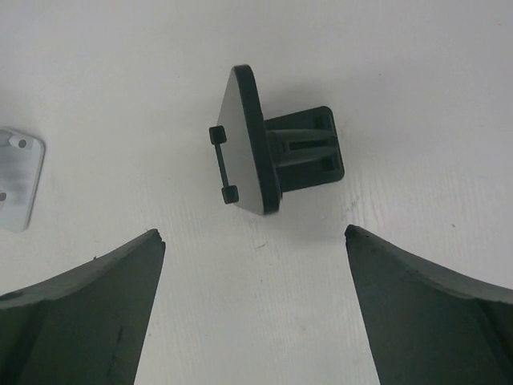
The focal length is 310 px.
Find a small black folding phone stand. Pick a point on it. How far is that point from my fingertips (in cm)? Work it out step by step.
Where the fingertips would meet: pixel (254, 233), depth ≈ 14.9 cm
Small black folding phone stand: pixel (269, 158), depth ≈ 14.3 cm
Forward = object depth - fingertip depth = 14.3 - 14.9 = -0.6 cm
Right of the fingertips ≈ 0.7 cm
Down from the fingertips ≈ -3.5 cm
Distance = sqrt(forward^2 + right^2 + down^2) = sqrt((-0.6)^2 + 0.7^2 + (-3.5)^2) = 3.6 cm
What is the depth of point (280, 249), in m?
0.308
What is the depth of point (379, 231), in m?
0.290
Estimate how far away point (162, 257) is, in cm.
14.8
